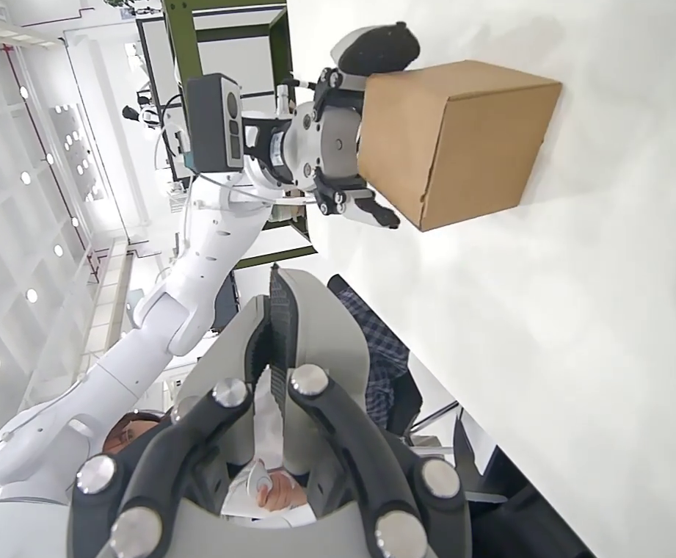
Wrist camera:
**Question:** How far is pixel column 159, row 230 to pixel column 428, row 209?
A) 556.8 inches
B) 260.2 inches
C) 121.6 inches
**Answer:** B

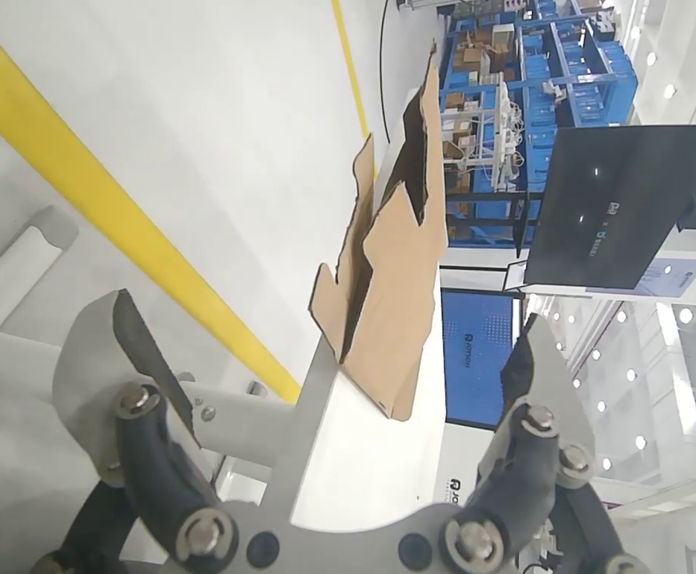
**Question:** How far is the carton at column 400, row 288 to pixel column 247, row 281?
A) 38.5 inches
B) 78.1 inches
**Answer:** A

